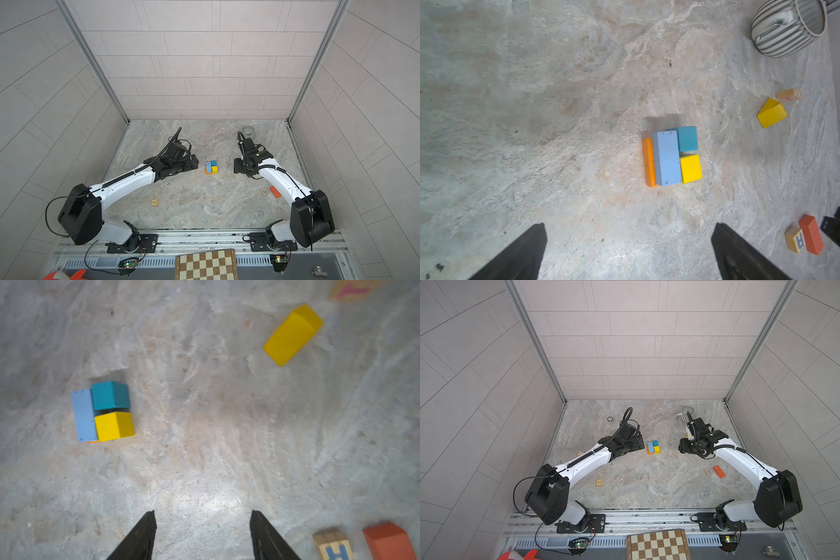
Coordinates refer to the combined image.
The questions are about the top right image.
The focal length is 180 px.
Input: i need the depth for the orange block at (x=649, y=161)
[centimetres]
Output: 22.5
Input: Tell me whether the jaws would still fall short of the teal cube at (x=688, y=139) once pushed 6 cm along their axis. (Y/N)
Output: Y
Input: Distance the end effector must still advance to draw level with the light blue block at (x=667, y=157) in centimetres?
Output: 11.8
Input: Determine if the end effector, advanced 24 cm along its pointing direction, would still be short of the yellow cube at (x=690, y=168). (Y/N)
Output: N
